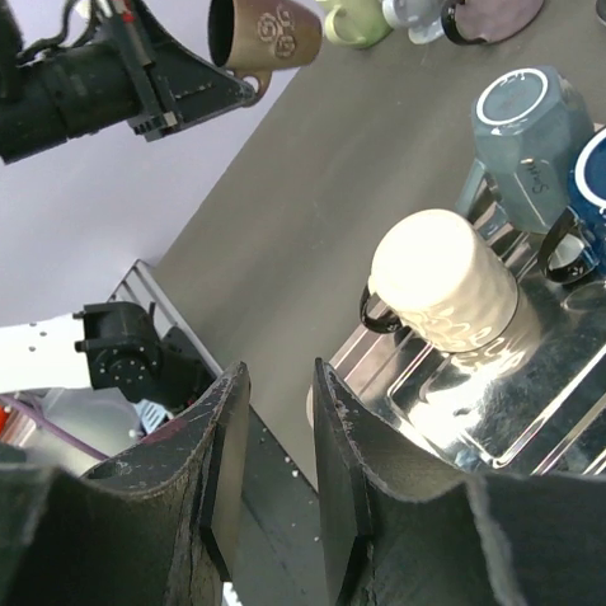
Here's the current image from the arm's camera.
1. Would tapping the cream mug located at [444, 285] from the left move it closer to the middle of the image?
no
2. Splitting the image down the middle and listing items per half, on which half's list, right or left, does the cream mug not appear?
left
